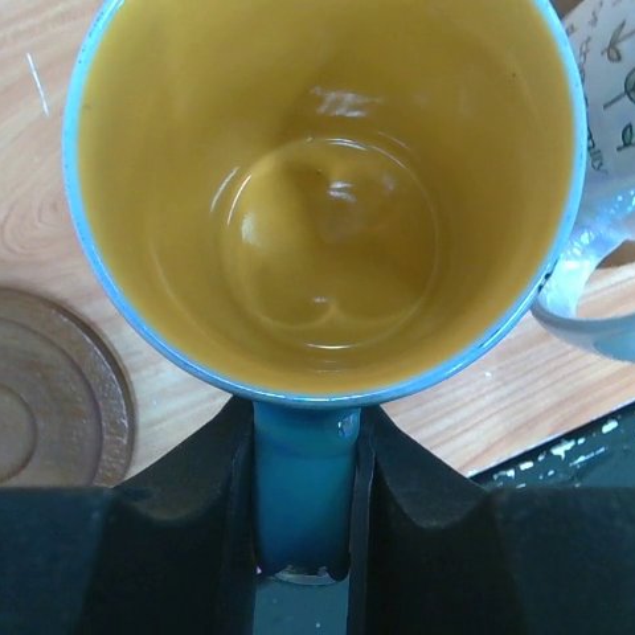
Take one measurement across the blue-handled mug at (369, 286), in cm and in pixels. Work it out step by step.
True size ≈ 6.8 cm
Endpoints: (103, 286), (539, 286)
Size in pixels = 539 - 103 = 436 px
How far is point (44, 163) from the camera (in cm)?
21.4
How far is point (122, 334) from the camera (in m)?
0.22
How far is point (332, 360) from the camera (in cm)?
12.8
